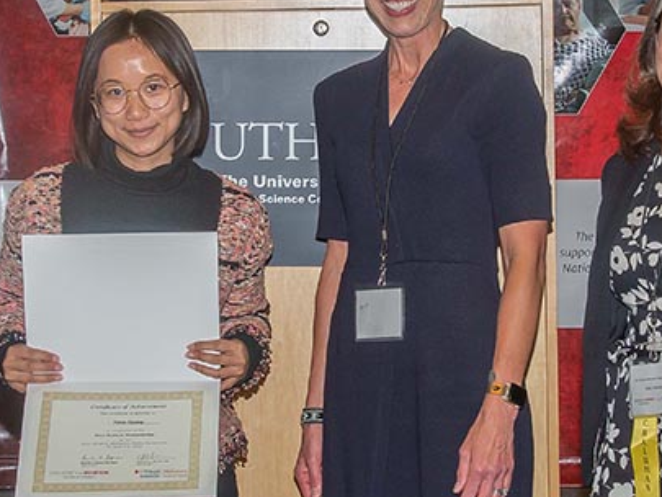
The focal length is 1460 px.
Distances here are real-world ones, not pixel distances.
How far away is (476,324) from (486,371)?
75 mm

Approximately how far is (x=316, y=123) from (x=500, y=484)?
72 centimetres

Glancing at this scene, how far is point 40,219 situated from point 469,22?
100 cm

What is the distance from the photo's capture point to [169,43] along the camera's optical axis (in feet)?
7.49

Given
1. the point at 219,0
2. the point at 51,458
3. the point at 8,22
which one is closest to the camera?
the point at 51,458

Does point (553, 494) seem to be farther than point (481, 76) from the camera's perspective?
Yes

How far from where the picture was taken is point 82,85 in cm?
229

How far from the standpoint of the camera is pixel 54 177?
231 centimetres

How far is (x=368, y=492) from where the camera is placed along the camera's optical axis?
2.31m

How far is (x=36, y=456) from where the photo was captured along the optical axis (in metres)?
2.17

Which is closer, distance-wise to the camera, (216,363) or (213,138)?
(216,363)

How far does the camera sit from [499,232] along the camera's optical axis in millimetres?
2280

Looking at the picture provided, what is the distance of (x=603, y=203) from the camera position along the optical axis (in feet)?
7.87

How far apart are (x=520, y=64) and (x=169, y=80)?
551 mm

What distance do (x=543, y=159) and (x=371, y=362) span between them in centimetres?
41

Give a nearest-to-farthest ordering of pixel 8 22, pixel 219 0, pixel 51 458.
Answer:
1. pixel 51 458
2. pixel 219 0
3. pixel 8 22

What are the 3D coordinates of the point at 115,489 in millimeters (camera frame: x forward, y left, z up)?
(2156, 318, -355)

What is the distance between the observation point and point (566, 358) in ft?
17.4

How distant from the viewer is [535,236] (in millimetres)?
2249

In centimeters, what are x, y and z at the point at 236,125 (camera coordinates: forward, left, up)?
(285, 19, 24)

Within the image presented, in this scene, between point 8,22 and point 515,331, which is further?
point 8,22

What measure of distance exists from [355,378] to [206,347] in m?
0.25

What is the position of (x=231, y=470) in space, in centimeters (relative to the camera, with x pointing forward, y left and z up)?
(230, 16, -35)
